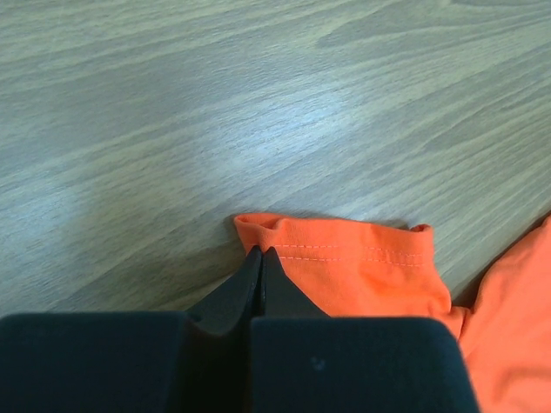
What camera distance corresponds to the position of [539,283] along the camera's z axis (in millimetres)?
252

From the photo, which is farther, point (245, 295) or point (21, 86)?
point (21, 86)

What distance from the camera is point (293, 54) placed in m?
0.161

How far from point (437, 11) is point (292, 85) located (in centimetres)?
10.6

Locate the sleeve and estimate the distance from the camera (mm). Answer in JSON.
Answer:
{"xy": [362, 267], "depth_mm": 184}

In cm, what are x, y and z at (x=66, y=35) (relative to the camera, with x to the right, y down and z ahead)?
(-7.6, -6.2, 12.3)

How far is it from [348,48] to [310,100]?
1.40 inches

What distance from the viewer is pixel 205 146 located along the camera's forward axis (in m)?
0.148

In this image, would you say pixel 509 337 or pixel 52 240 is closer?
pixel 52 240

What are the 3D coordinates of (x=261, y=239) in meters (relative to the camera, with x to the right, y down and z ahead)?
(-0.006, 0.015, 0.155)

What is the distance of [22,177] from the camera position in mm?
122

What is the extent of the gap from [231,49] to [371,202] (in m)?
0.106

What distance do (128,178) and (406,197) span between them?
14.9cm

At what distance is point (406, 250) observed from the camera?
18.8cm

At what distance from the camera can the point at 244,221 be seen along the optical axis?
156mm

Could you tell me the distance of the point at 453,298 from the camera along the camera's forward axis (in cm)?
22.6

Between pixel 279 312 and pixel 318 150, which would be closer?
pixel 279 312

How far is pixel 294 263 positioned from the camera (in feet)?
0.549
